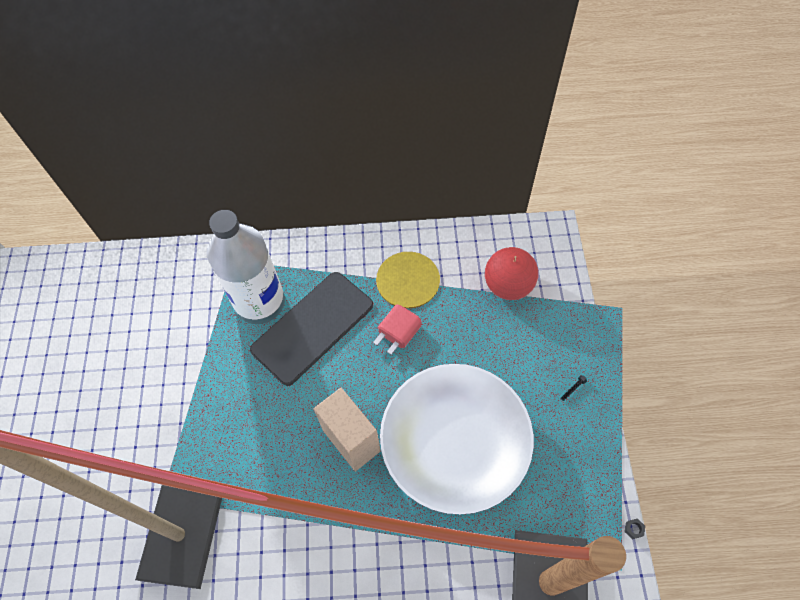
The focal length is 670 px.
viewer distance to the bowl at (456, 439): 80.9 cm.
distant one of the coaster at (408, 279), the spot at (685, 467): The spot at (685, 467).
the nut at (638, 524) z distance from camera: 75.9 cm.
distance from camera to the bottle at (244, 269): 77.1 cm.
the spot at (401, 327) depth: 85.6 cm.
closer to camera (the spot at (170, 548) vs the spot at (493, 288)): The spot at (170, 548).
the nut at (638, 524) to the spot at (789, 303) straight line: 112.8 cm.
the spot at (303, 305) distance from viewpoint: 89.3 cm.
